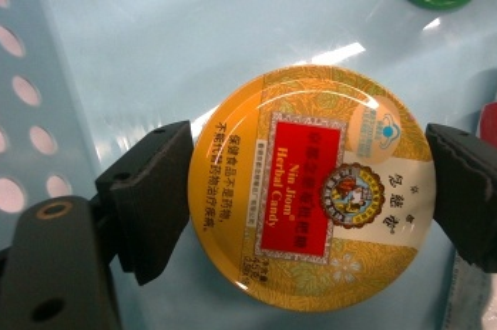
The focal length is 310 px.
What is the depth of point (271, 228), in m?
0.08
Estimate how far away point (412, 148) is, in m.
0.08
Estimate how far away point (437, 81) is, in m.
0.11
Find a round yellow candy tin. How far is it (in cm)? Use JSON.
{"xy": [298, 113], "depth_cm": 7.9}
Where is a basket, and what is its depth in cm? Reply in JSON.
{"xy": [27, 86], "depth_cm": 9.4}
